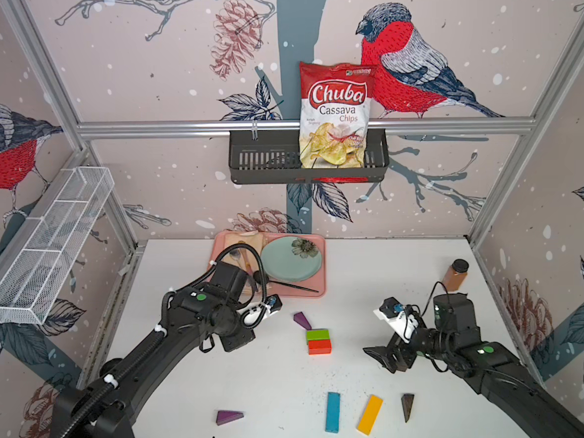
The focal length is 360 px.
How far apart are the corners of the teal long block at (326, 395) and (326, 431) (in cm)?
8.0
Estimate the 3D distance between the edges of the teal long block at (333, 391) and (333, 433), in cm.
9.4
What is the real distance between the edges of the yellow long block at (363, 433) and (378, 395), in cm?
9.7
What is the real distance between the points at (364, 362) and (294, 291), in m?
0.295
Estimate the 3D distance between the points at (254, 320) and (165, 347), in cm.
23.8
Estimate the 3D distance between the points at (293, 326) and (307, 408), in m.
0.228
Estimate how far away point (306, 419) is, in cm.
85.2
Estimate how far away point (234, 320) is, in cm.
70.1
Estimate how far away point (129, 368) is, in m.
0.471
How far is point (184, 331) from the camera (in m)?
0.535
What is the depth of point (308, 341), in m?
0.978
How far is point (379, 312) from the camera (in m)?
0.709
